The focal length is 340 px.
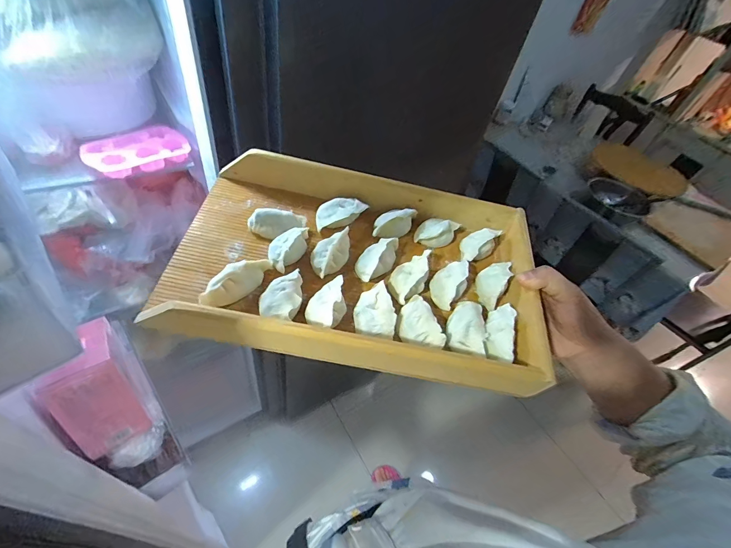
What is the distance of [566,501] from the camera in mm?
1503

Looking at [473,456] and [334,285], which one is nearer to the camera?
[334,285]

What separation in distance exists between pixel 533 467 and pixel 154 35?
1952mm

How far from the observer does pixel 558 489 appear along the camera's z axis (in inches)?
59.65

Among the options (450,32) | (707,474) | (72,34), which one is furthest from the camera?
(450,32)

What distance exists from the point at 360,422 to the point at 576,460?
94.1 cm

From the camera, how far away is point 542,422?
1537 mm

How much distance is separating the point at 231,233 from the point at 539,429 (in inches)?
65.90

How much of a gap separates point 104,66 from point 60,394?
48.9 cm

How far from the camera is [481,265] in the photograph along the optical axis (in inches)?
15.16

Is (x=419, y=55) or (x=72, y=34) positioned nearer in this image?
(x=72, y=34)

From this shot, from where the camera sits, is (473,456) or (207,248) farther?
(473,456)

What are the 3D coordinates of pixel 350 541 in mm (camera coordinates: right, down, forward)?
(-17, 296, 380)

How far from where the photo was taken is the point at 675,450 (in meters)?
0.32

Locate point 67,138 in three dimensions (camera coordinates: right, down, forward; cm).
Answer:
(-51.1, -23.3, 58.8)

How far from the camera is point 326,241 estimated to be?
0.34 m

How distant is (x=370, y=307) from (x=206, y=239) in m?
0.18

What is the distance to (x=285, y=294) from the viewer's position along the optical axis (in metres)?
0.30

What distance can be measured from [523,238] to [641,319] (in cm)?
157.9

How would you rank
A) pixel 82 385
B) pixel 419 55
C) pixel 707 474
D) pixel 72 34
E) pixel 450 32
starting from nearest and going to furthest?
pixel 707 474 < pixel 82 385 < pixel 72 34 < pixel 450 32 < pixel 419 55

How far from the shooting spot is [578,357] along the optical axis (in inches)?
13.31

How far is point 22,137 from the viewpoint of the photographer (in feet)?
1.75

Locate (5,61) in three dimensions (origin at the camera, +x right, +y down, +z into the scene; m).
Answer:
(-0.504, -0.298, 0.480)
